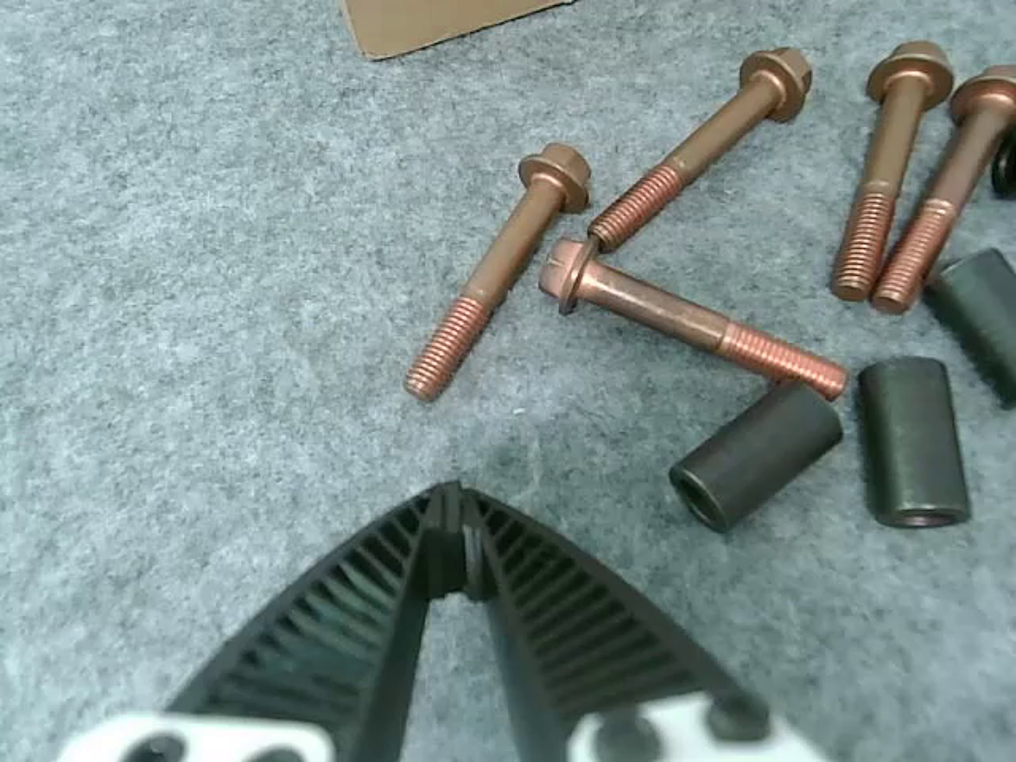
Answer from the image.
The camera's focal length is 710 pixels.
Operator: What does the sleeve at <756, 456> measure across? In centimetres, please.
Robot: The sleeve at <756, 456>: about 1.7 centimetres.
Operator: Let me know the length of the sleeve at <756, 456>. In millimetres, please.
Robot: 37 millimetres.
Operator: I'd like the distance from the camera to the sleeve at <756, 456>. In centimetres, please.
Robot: It's about 15.0 centimetres away.
